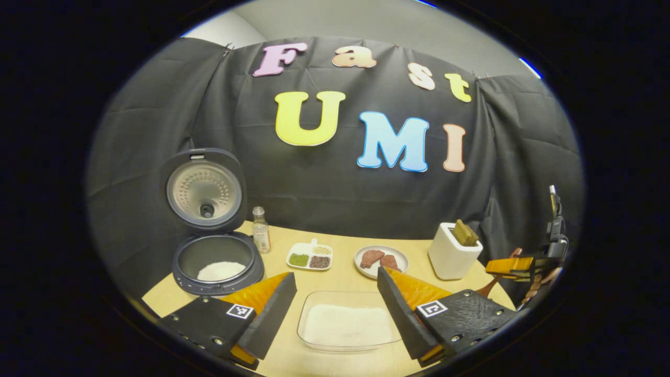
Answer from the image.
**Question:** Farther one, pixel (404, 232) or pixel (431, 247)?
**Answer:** pixel (404, 232)

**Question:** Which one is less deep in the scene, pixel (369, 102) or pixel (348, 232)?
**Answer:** pixel (369, 102)

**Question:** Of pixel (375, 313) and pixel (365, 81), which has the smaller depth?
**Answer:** pixel (375, 313)

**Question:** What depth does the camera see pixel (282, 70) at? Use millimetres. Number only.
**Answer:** 631

